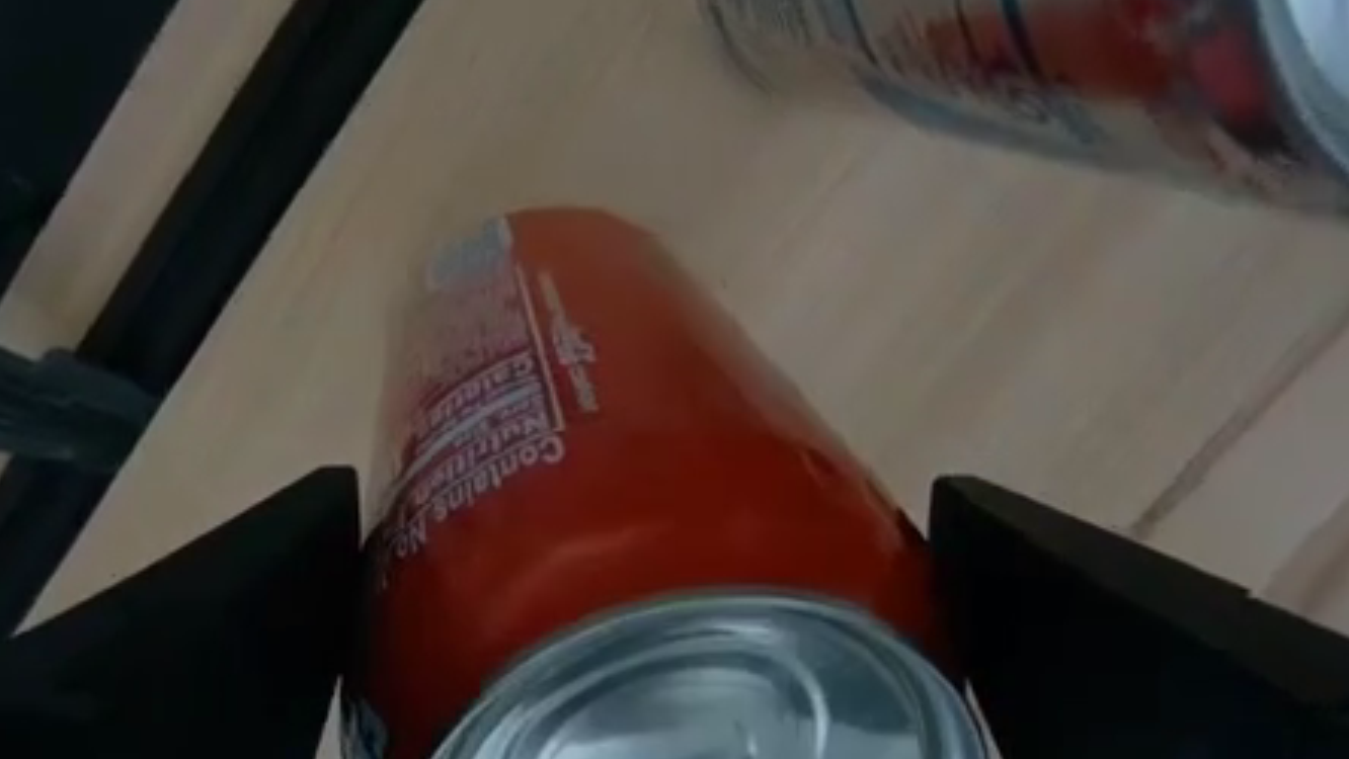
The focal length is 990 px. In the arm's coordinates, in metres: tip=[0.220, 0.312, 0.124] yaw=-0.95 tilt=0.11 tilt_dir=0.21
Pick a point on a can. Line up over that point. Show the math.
Can: pixel (654, 711)
Going straight down, the gripper lands at: (674, 526)
Gap right in the picture ≈ -0.005 m
Gap up in the picture ≈ -0.002 m
Picture right, in the arm's axes = (cos(yaw), sin(yaw)) = (cos(-0.95), sin(-0.95)) = (0.582, -0.813)
Picture up, in the arm's axes = (-sin(yaw), cos(yaw)) = (0.813, 0.582)
Move = gap right × picture right + gap up × picture up = -0.005 × (0.582, -0.813) + (-0.002) × (0.813, 0.582) = (-0.005, 0.003) m
Target = tip + move = (0.220, 0.312) + (-0.005, 0.003) = (0.215, 0.315) m
Distance to move = √((-0.005)² + 0.003²) = 0.006 m
Lined up before moving (within 0.02 m)? 0.006 < 0.02, so yes
